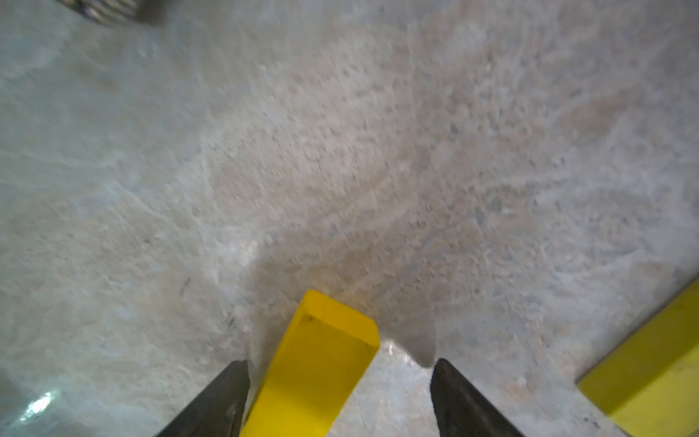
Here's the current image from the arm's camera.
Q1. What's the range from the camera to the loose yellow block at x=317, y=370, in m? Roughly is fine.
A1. about 0.08m

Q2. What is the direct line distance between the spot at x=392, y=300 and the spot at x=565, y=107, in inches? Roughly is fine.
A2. about 3in

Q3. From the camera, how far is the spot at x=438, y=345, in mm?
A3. about 94mm

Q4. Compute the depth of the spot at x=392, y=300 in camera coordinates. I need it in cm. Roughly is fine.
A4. about 9cm

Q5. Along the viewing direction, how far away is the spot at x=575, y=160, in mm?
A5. about 77mm

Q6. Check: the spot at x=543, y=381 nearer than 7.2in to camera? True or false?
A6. true

